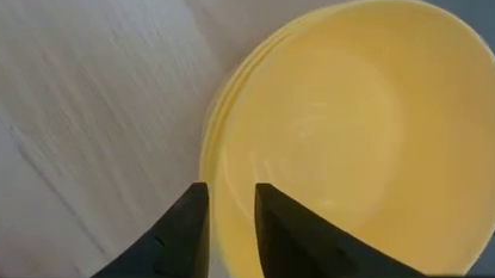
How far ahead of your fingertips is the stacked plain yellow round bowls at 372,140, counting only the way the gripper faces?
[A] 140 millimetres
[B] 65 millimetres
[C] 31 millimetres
B
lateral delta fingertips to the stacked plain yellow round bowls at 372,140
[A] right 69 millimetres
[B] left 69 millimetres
A
